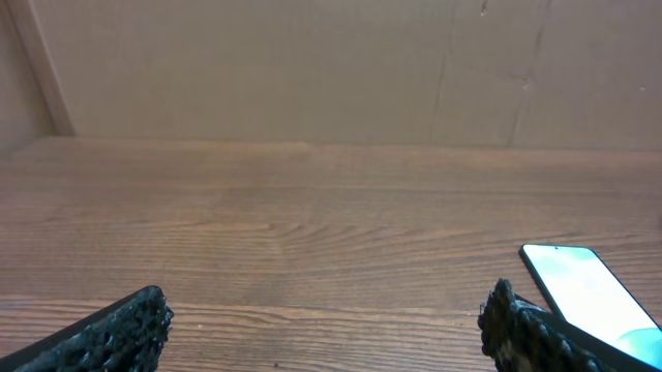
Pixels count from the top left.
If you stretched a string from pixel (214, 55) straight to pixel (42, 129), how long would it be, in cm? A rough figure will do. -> 38 cm.
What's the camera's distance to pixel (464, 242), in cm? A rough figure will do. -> 38 cm.
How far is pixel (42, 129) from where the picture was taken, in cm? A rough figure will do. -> 64 cm.
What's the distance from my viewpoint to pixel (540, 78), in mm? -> 563 mm.
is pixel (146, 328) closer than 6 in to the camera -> Yes.
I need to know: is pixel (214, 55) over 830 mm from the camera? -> No.
